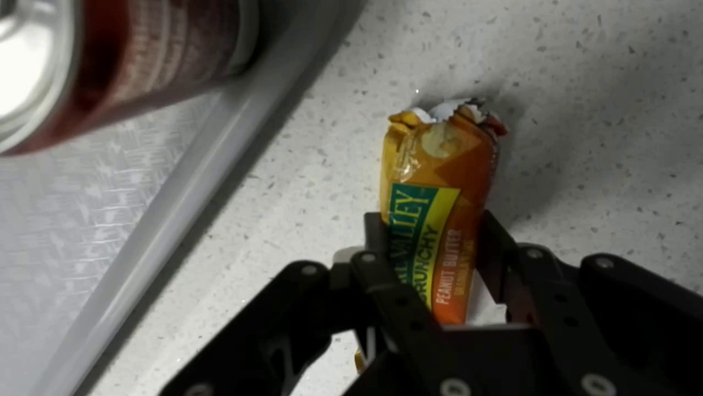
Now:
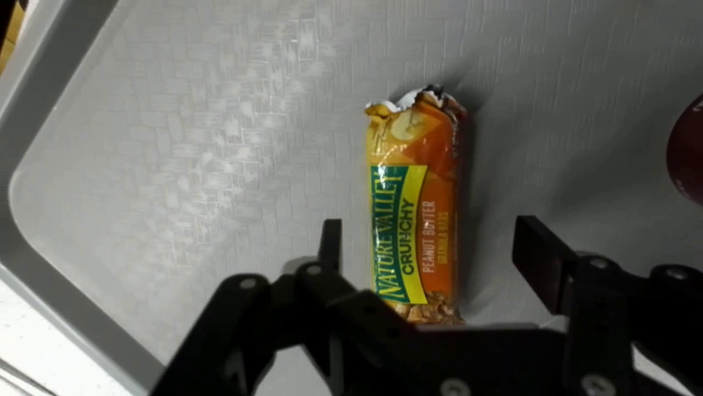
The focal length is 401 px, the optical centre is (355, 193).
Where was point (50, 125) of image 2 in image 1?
out of view
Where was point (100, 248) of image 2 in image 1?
out of view
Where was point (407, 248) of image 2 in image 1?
moved
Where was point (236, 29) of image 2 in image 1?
out of view
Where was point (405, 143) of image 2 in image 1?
moved
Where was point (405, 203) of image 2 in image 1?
moved
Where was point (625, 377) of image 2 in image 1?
on the gripper
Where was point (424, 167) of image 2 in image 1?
moved
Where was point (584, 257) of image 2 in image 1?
on the gripper
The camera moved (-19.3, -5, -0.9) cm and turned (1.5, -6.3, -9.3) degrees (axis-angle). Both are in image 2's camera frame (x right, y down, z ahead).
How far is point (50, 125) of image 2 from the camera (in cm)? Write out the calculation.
In image 1: out of view, so can't triangulate
Depth ≈ 22.5 cm
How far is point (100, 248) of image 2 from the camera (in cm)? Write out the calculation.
In image 1: out of view, so can't triangulate
Depth ≈ 24.7 cm
